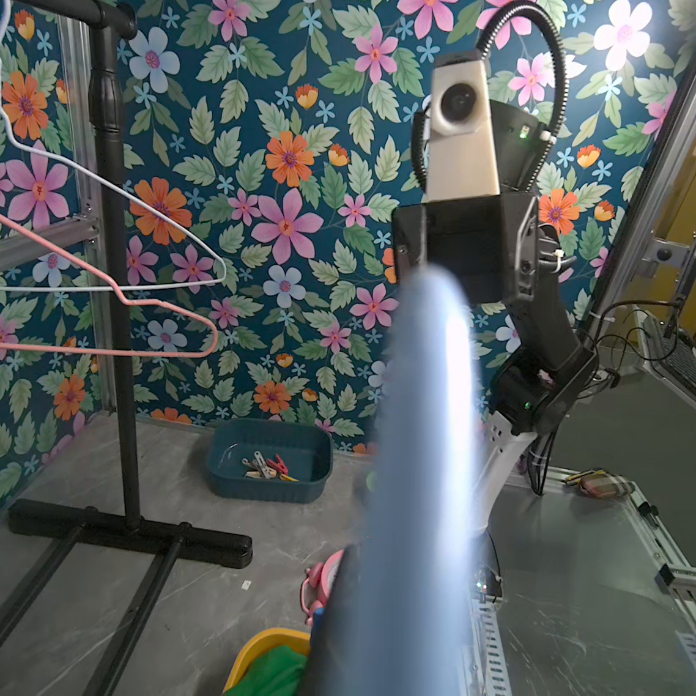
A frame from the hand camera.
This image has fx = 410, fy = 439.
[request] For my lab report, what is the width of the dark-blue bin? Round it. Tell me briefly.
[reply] About 17 cm across.
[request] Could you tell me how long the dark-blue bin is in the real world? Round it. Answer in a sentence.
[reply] I'd guess 26 cm.
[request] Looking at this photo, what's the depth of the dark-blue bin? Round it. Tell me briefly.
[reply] 94 cm from the camera.
